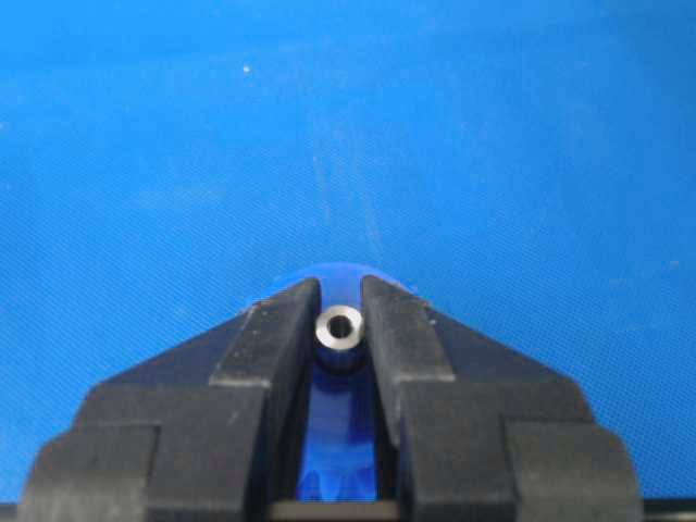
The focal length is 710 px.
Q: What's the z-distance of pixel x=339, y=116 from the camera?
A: 0.257 meters or so.
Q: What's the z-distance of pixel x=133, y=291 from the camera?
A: 0.217 meters or so.
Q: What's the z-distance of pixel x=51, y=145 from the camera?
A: 0.247 meters or so.
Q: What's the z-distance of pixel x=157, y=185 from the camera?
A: 0.239 meters or so.
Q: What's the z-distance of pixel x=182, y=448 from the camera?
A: 0.081 meters or so.
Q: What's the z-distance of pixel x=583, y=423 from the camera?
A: 0.082 meters or so.
